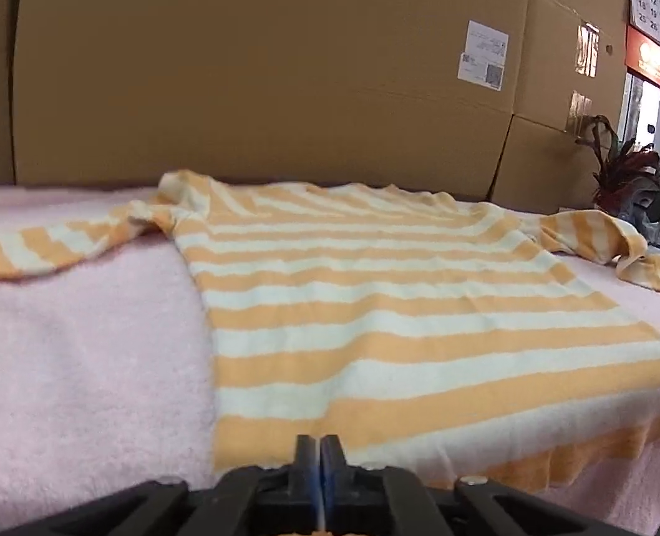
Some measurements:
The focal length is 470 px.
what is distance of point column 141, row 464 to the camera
It's about 14.9 cm away.
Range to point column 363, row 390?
About 20.6 cm from the camera.
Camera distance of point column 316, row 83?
Depth: 53.9 cm.
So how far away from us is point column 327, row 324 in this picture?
26.5 cm or so.
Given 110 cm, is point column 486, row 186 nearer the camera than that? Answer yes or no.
Yes
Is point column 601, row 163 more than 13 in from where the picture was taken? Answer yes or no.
Yes
